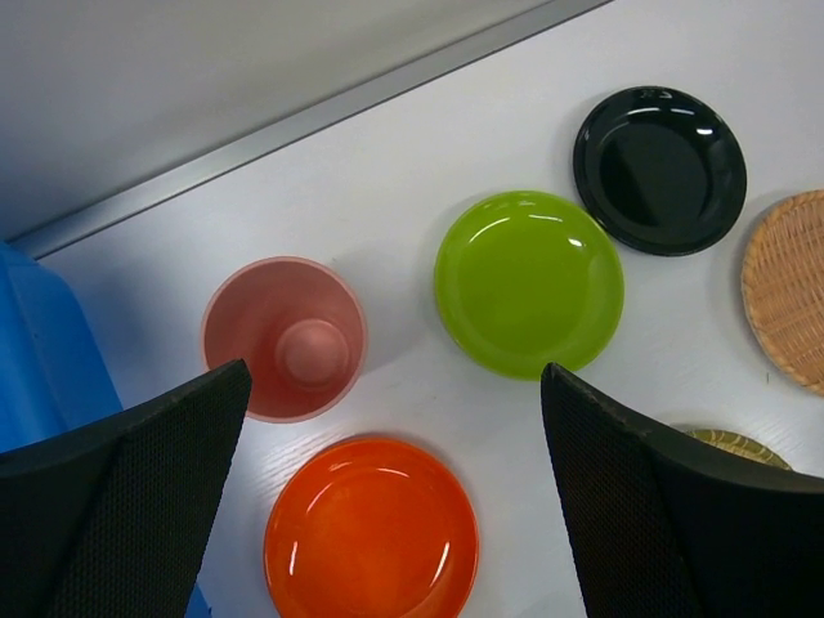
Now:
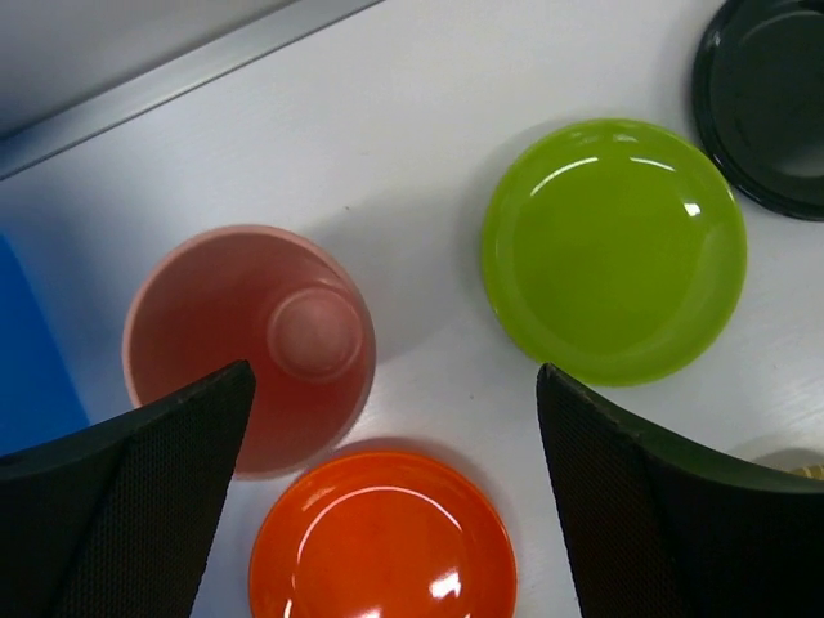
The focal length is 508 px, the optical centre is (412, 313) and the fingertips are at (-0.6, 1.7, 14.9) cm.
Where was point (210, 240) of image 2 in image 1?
[256, 268]
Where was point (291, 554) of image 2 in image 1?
[300, 528]
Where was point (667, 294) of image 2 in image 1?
[571, 310]
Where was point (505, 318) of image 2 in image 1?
[456, 334]
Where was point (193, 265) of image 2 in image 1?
[240, 290]
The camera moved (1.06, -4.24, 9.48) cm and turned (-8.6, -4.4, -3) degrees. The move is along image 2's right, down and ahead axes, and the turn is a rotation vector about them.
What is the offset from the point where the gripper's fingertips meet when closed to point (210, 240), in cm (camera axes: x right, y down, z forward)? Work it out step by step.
Match in image 1: (256, 268)
Lens distortion: small
With the camera's turn undone = (256, 268) rotated by (8.6, 4.4, 3) degrees = (299, 184)
Disparity in x = 299 - 210 = 89 px
Pixels from centre = 299 - 412 = -113 px
Depth = (focal length * move right - pixels from centre * move ahead) / disparity = (508 * 1.06 - (-113) * 9.48) / 89 = (538.48 - (-1071.24)) / 89 = 1609.72 / 89 = 18.1 cm
Right of the camera = (x - centre x) * depth / focal length = (210 - 412) * 18.1 / 508 = -7.2 cm
Down from the camera = (y - centre y) * depth / focal length = (240 - 313) * 18.1 / 508 = -2.6 cm
From the fingertips = (right, down, depth) - fingertips = (-7.2, -2.6, 18.1) - (-0.6, 1.7, 14.9) = (-6.6, -4.3, 3.2) cm
Between the fingers? no
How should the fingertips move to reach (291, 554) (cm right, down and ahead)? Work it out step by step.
Match in image 1: (300, 528)
Lens distortion: small
With the camera's turn undone = (300, 528) rotated by (8.6, 4.4, 3) degrees = (336, 436)
Disparity in y = 436 - 554 = -118 px
Pixels from centre = 436 - 313 = 123 px
Depth = (focal length * move down - pixels from centre * move ahead) / disparity = (508 * (-4.24) - 123 * 9.48) / (-118) = (-2153.92 - 1166.04) / (-118) = -3319.96 / (-118) = 28.1 cm
Right of the camera = (x - centre x) * depth / focal length = (291 - 412) * 28.1 / 508 = -6.7 cm
Down from the camera = (y - centre y) * depth / focal length = (554 - 313) * 28.1 / 508 = 13.3 cm
From the fingertips = (right, down, depth) - fingertips = (-6.7, 13.3, 28.1) - (-0.6, 1.7, 14.9) = (-6.1, 11.6, 13.2) cm
Between the fingers? no
